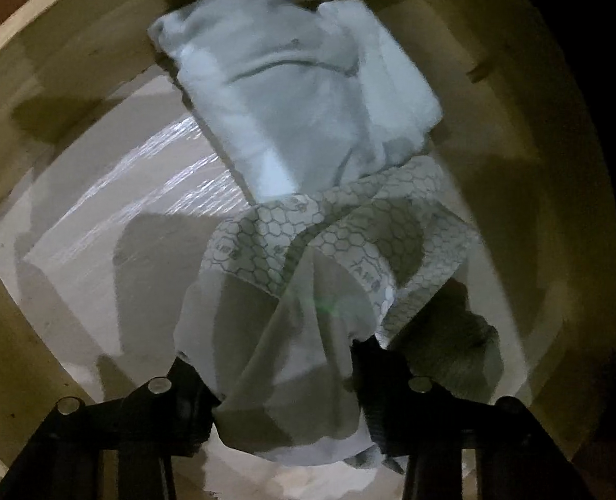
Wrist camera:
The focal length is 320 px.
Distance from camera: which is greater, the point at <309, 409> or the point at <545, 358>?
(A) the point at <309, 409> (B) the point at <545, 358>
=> B
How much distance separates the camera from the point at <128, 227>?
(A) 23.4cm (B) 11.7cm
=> B
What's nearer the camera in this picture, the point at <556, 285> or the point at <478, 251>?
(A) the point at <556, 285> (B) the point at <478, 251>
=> B
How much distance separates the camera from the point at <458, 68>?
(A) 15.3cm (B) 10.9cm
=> A
